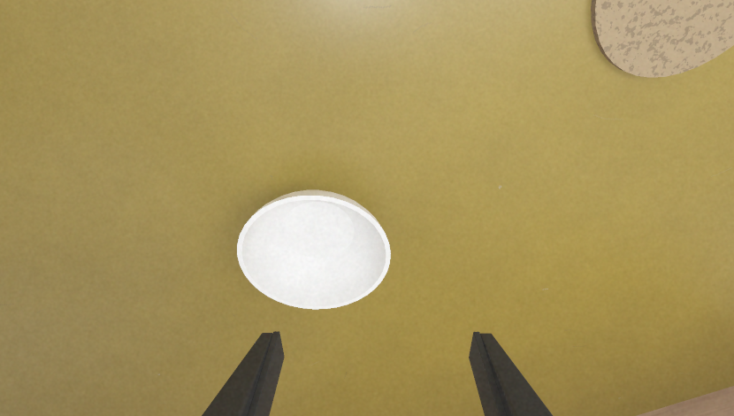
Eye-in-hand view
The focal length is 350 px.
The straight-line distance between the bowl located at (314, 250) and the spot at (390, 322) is 11.1 centimetres.
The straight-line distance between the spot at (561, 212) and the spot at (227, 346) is 30.9 centimetres.
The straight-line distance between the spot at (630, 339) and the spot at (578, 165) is 23.3 centimetres.
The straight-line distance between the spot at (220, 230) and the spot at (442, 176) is 16.1 centimetres.
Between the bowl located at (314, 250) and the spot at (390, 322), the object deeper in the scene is the spot at (390, 322).
